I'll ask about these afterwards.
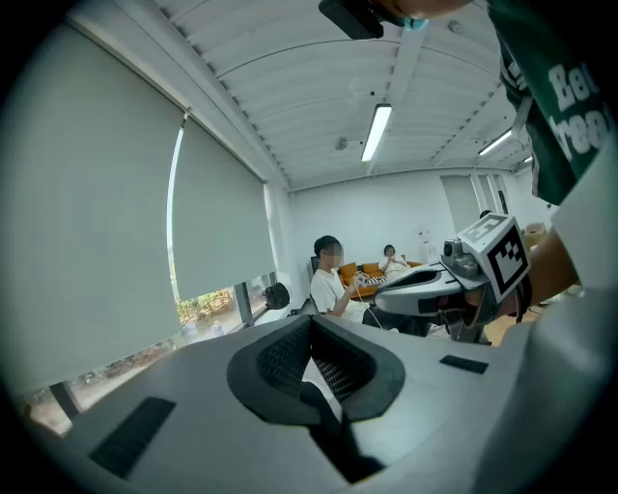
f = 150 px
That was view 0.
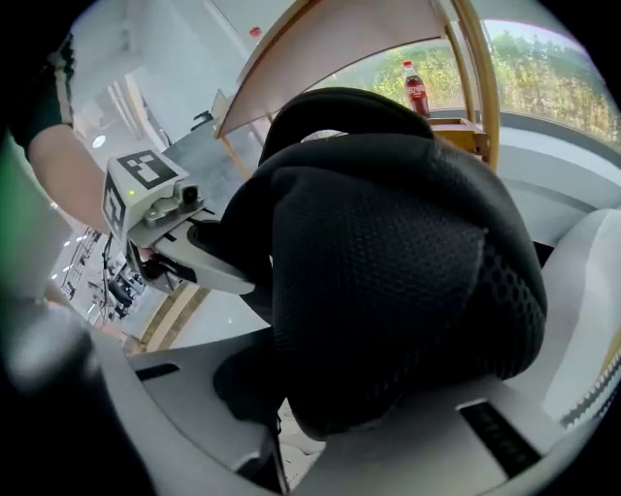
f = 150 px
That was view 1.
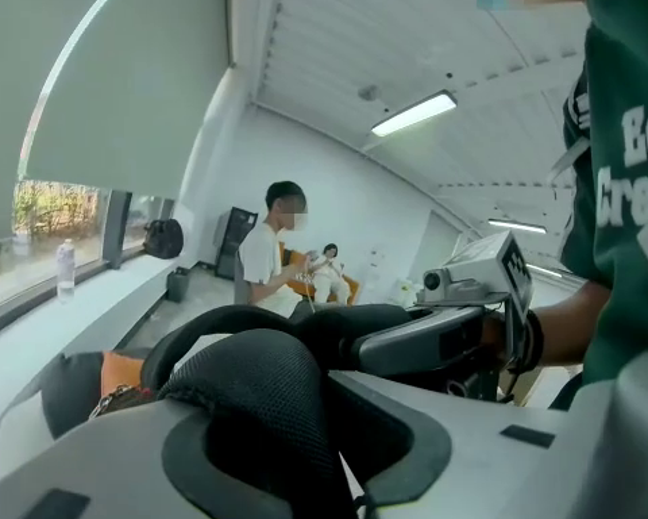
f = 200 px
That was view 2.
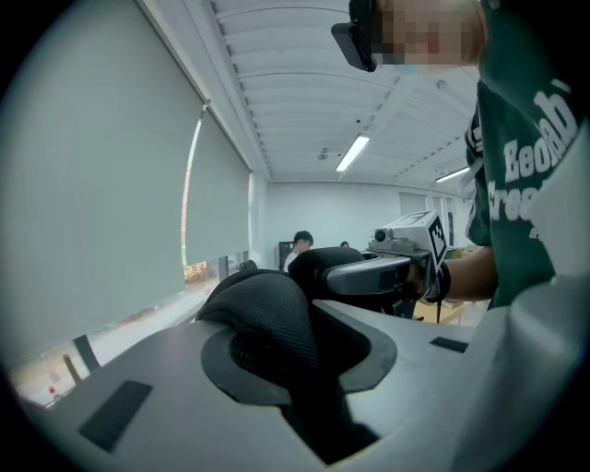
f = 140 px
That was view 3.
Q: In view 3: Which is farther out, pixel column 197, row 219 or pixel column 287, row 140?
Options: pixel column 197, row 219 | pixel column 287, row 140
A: pixel column 287, row 140
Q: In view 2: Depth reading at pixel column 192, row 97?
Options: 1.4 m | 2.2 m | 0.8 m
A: 1.4 m
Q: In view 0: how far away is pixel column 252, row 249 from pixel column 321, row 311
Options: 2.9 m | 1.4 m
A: 1.4 m
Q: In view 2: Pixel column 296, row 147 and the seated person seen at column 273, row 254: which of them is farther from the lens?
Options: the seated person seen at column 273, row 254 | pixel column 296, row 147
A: pixel column 296, row 147
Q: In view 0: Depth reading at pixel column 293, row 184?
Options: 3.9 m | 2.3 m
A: 3.9 m
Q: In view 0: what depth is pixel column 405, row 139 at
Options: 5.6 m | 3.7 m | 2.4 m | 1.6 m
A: 2.4 m
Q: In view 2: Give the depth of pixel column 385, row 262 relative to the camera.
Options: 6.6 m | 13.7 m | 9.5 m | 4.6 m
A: 4.6 m
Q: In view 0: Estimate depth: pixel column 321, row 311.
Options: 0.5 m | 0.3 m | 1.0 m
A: 1.0 m
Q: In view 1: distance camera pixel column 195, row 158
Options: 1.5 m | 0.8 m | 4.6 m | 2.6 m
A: 1.5 m
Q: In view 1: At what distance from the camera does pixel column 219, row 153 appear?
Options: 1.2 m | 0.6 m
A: 1.2 m
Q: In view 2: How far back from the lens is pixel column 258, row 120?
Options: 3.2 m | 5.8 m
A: 3.2 m
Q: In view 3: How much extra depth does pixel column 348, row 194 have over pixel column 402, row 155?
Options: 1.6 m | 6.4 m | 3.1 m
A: 1.6 m
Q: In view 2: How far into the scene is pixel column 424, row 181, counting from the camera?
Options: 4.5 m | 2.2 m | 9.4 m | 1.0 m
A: 4.5 m
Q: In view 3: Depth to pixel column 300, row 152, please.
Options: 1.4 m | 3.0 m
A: 3.0 m
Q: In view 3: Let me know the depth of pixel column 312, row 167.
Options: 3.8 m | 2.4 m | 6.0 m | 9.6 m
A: 3.8 m
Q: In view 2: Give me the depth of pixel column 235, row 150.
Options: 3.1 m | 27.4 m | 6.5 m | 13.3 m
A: 3.1 m
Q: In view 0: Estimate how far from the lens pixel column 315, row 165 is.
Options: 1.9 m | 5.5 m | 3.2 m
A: 3.2 m
